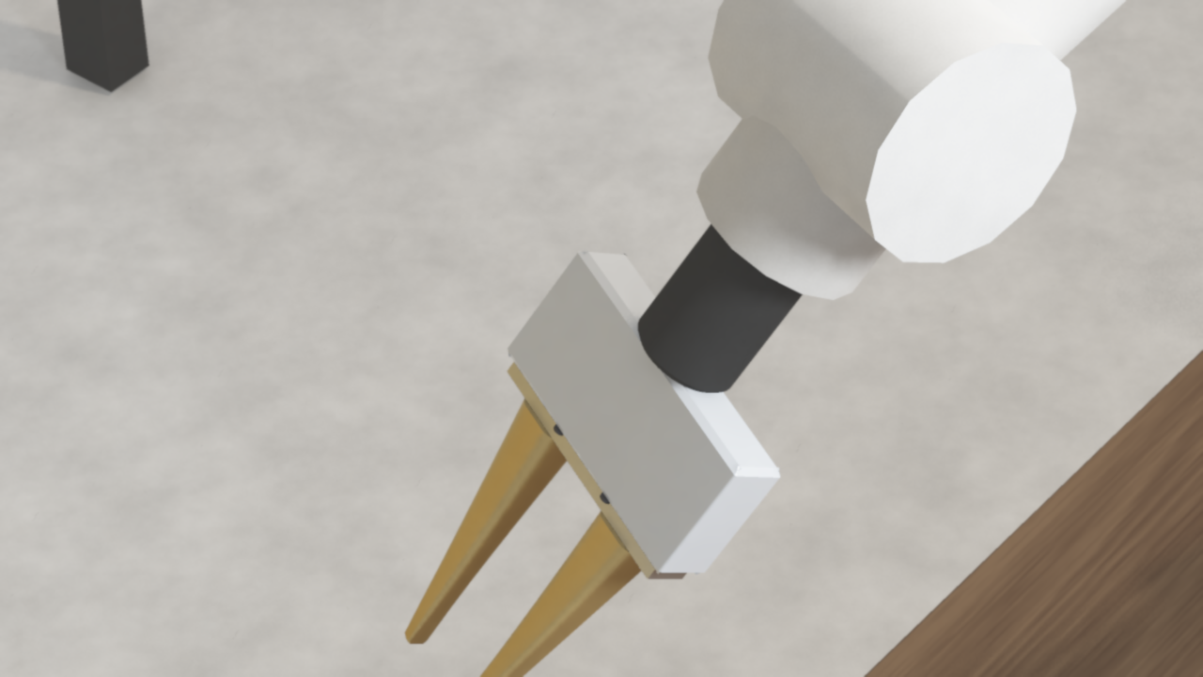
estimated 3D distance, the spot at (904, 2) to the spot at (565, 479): 4.8 ft.
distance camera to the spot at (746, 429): 4.8 ft.
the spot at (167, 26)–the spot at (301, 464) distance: 1.7 ft.
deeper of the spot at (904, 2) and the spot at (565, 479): The spot at (565, 479).
